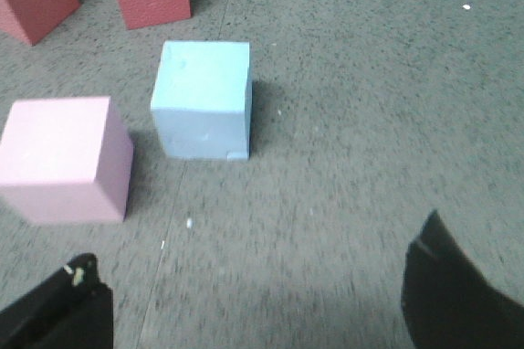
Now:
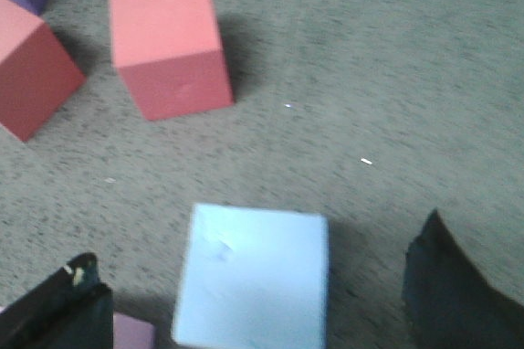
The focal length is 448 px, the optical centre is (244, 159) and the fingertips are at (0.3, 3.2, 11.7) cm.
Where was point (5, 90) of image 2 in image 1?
out of view
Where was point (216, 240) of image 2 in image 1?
[178, 58]
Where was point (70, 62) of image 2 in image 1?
out of view
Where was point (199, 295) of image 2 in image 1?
[166, 86]
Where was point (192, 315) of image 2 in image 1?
[161, 94]
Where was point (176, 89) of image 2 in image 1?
out of view
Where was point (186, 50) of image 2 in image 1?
out of view
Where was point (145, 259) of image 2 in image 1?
[127, 110]
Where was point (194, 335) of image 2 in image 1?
[163, 104]
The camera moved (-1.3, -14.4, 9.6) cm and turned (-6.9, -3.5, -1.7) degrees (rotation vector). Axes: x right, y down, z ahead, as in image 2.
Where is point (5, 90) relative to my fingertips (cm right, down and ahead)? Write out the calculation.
Same point in image 1: out of view, so can't triangulate
Depth ≈ 27.1 cm
Right of the camera ≈ -14.3 cm
Down from the camera ≈ -4.1 cm
Offset = (right, down, depth) - fingertips = (-14.3, -4.1, 27.1) - (0.3, 3.2, 11.7) = (-14.6, -7.3, 15.4) cm
If I closed now, would that point be between the fingertips? no
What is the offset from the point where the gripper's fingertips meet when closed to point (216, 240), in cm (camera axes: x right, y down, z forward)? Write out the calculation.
Same point in image 1: (178, 58)
Lens distortion: small
Corrected for the turn = (178, 58) rotated by (6.9, 3.5, 1.7) degrees = (208, -1)
Parallax in y = -1 - 240 = -241 px
Pixels from centre = -1 - 159 = -160 px
Depth = (focal length × move down - pixels from centre × move ahead) / parallax = (448 × (-14.4) - (-160) × 9.6) / (-241) = (-6451.2 - (-1536)) / (-241) = -4915.2 / (-241) = 20.4 cm
Right of the camera = (x - centre x) × depth / focal length = (216 - 244) × 20.4 / 448 = -1.3 cm
Down from the camera = (y - centre y) × depth / focal length = (240 - 159) × 20.4 / 448 = 3.7 cm
Offset = (right, down, depth) - fingertips = (-1.3, 3.7, 20.4) - (0.3, 3.2, 11.7) = (-1.6, 0.5, 8.7) cm
If I closed now, would that point be between the fingertips? no
